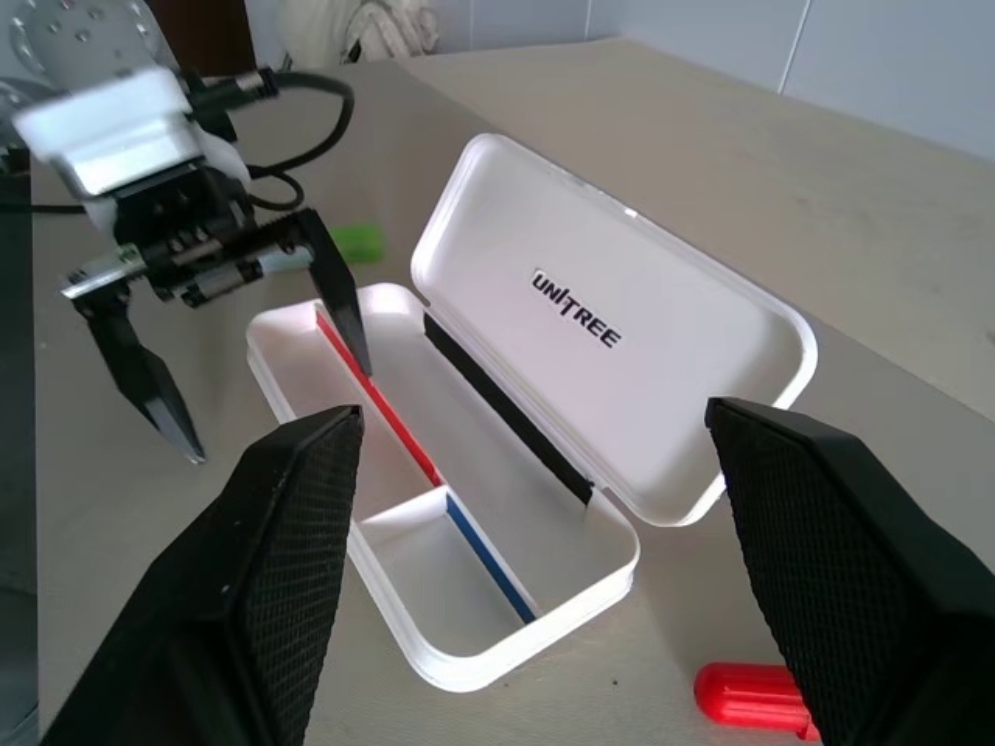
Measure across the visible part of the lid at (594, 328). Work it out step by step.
Real span ~ 9.2 cm
Edge pixels: (533, 420), (661, 229)
Span in pixels = sqrt((661 - 533)**2 + (420 - 229)**2) = 230 px
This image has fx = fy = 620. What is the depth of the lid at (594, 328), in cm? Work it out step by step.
Distance from the camera = focal length * real span / span in pixels = 620 * 9.2 / 230 = 24.8 cm
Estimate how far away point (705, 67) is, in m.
0.794
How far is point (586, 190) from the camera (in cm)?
25.7
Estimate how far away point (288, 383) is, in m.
0.292
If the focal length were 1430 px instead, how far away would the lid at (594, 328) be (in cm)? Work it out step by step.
Distance from the camera = focal length * real span / span in pixels = 1430 * 9.2 / 230 = 57.2 cm
